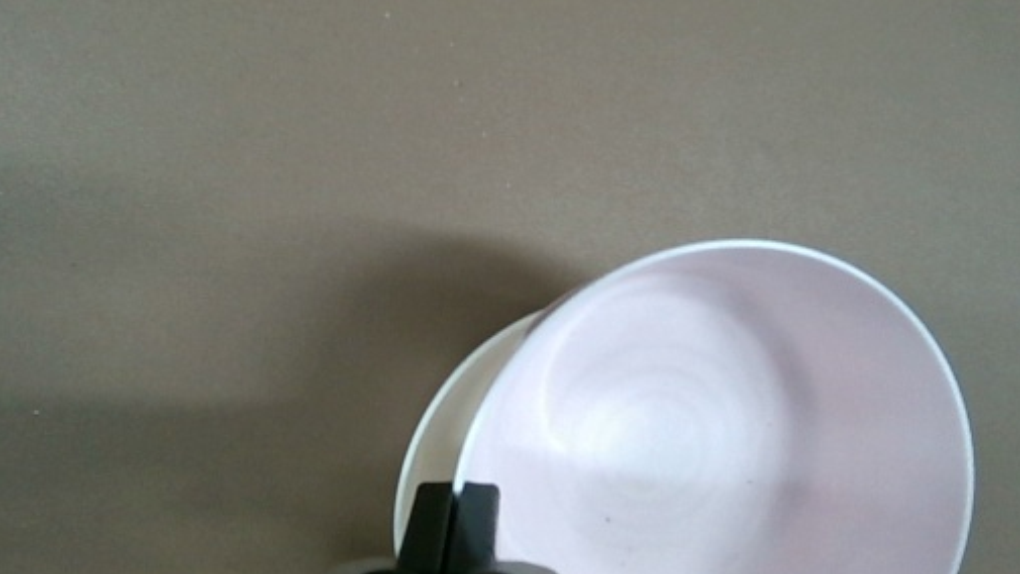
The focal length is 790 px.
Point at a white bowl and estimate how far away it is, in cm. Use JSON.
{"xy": [443, 427], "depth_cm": 22.7}
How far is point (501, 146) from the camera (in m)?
0.24
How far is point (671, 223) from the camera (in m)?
0.26
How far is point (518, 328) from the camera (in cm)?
23.8
